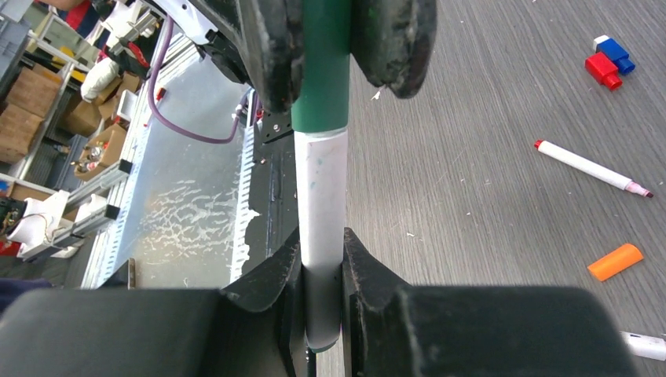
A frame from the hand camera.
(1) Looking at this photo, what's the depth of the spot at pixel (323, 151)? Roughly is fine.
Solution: About 83 mm.
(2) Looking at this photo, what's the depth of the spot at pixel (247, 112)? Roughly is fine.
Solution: About 582 mm.
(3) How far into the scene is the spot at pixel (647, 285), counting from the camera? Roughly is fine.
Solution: About 222 mm.
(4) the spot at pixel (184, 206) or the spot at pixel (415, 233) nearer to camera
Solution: The spot at pixel (415, 233).
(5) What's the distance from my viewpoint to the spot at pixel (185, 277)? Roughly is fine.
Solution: About 506 mm.
